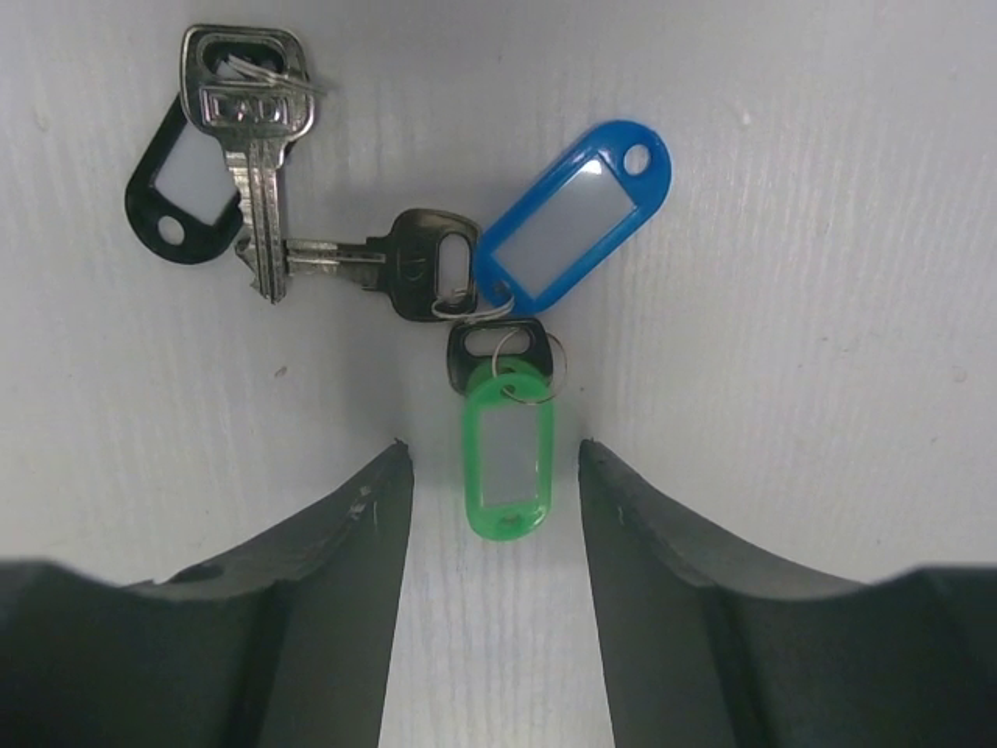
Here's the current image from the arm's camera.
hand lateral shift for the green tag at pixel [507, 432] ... Right: 0.3 cm
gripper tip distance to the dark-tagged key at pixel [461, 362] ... 2.4 cm
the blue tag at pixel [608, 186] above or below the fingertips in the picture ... Above
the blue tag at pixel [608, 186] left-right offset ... Right: 2.4 cm
